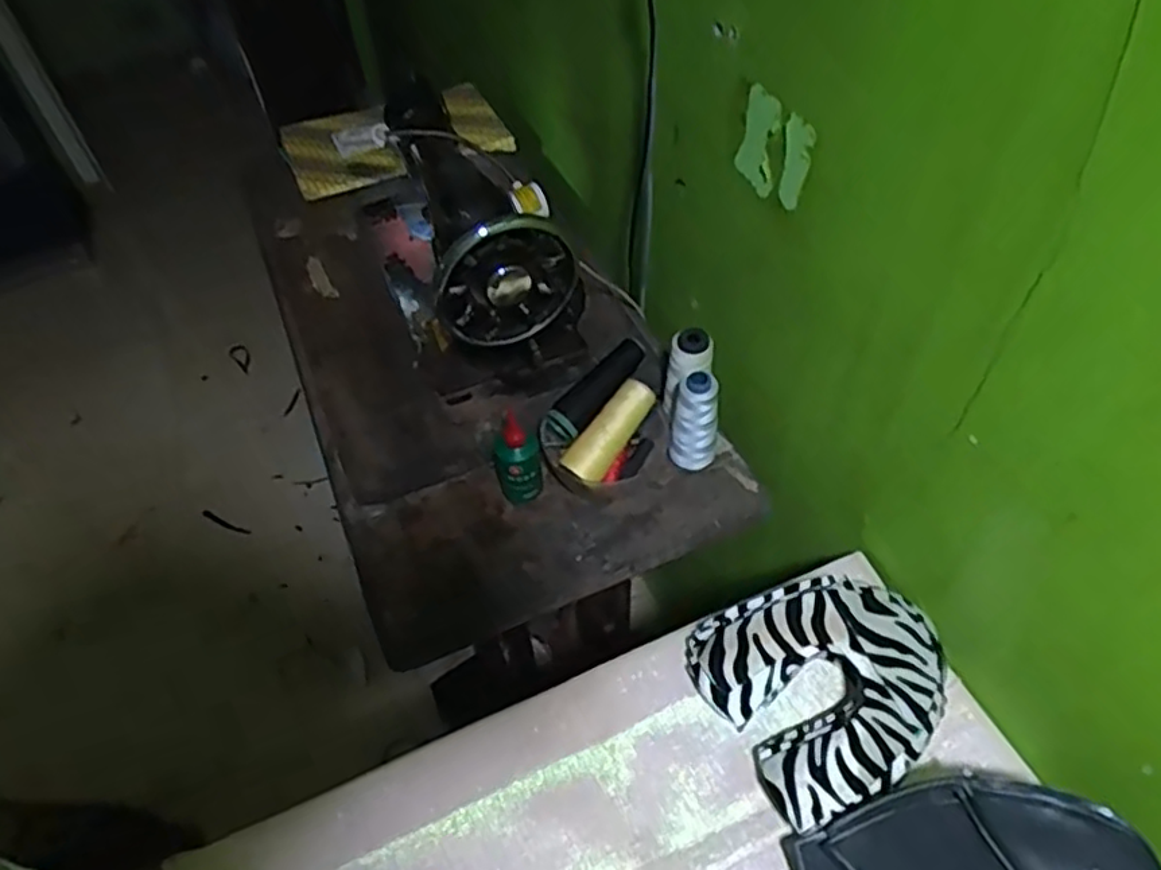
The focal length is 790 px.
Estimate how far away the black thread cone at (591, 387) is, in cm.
75.9
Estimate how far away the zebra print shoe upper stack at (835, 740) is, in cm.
60.9
